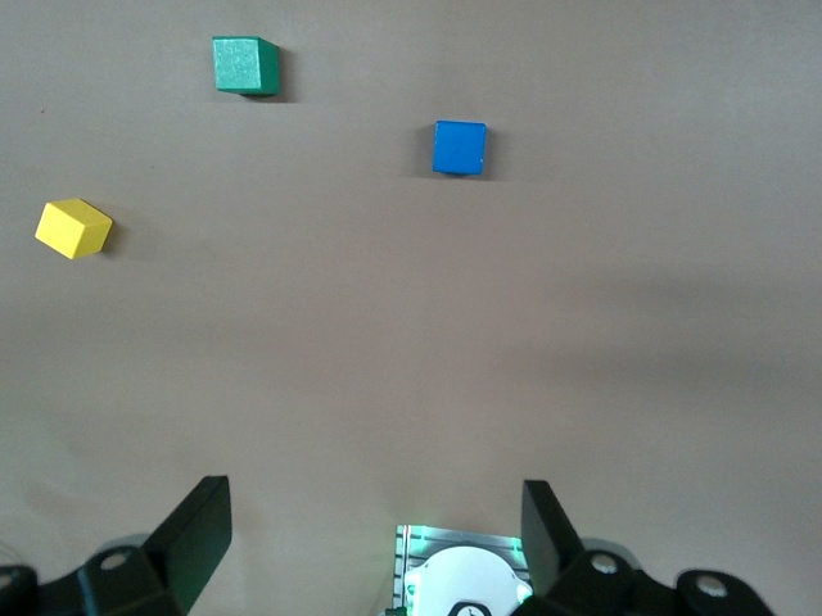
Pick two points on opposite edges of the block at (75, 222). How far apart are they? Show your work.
True size ~ 6.7 cm
Edge pixels: (60, 252), (85, 203)
Size in the image = sqrt((85 - 60)**2 + (252 - 203)**2) = 55 px
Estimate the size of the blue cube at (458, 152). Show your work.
True size ~ 5.0 cm
Edge pixels: (458, 174), (460, 122)
Size in the image = sqrt((460 - 458)**2 + (174 - 122)**2) = 52 px
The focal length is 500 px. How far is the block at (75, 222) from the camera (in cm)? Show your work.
Distance from the camera = focal length * true size / size in the image = 500 * 6.7 / 55 = 60.9 cm
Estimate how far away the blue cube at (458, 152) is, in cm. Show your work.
Distance from the camera = focal length * true size / size in the image = 500 * 5.0 / 52 = 48.1 cm
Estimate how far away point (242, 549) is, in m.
0.768
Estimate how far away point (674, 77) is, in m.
0.502
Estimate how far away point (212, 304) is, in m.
0.638
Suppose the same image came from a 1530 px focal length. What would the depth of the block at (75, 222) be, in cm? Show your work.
Distance from the camera = focal length * true size / size in the image = 1530 * 6.7 / 55 = 186.4 cm
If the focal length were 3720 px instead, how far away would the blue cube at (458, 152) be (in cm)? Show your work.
Distance from the camera = focal length * true size / size in the image = 3720 * 5.0 / 52 = 357.7 cm
